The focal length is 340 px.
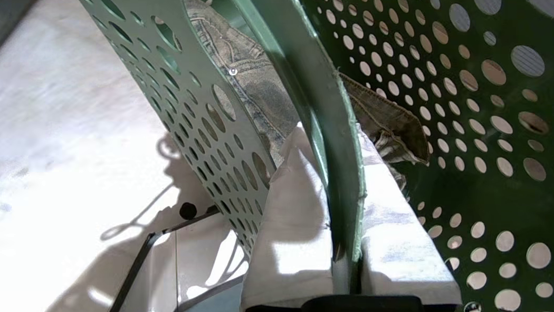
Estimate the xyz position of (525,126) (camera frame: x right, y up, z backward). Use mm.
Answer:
(132, 16, -174)

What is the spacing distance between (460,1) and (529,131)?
7.7 centimetres

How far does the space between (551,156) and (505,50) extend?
0.060 metres

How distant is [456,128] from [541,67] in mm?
65

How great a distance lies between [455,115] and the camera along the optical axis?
21.2cm

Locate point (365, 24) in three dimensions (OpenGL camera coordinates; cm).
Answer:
(6.4, 9.5, -24.2)

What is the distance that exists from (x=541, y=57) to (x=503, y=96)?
0.027 m

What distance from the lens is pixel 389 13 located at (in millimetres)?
218

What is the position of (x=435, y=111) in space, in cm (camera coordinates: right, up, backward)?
(10.7, 3.0, -22.5)

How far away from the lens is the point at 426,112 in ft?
0.770

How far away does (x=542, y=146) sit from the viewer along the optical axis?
6.74 inches

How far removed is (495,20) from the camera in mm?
164

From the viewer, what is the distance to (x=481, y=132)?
0.200m

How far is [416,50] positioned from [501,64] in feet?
0.183

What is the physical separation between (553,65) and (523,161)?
57 mm

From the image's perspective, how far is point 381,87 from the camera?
0.867 ft

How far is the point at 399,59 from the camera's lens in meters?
0.232

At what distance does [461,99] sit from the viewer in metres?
0.201
